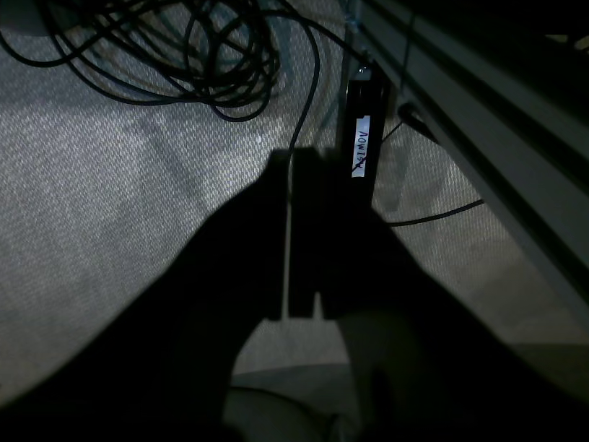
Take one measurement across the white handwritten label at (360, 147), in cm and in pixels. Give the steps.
True span ≈ 9.8 cm
Edge pixels: (358, 177), (363, 116)
Span in pixels = √((363 − 358)² + (177 − 116)²) = 61 px
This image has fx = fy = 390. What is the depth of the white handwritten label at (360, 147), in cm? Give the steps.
Depth = focal length × true span / span in pixels = 390 × 9.8 / 61 = 62.7 cm
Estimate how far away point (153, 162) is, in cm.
64.5
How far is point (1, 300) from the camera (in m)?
0.806
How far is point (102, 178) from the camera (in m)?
0.656
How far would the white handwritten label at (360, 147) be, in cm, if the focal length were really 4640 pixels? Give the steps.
Depth = focal length × true span / span in pixels = 4640 × 9.8 / 61 = 745.4 cm
